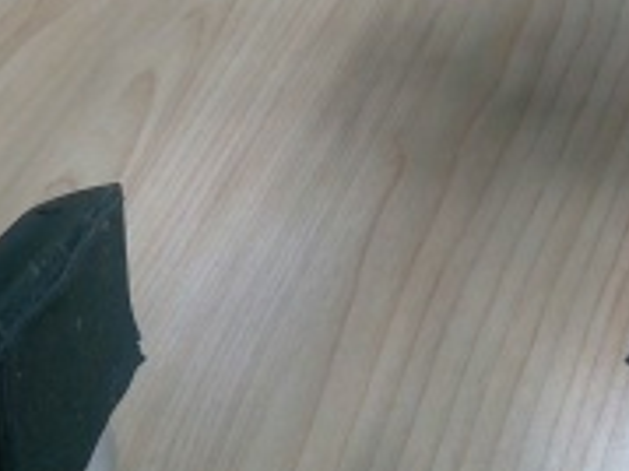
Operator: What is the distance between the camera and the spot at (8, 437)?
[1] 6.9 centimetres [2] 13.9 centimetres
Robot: [1]
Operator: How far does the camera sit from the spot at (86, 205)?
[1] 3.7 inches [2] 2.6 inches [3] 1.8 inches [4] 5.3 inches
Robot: [1]
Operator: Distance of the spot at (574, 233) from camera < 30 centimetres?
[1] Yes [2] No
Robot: [1]
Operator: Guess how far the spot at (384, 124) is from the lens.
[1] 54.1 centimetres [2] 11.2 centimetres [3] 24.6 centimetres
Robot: [3]
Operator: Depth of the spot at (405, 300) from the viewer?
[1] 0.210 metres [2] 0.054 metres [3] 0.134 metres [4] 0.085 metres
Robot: [1]
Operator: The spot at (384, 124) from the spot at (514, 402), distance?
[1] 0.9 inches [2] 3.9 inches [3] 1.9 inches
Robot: [2]
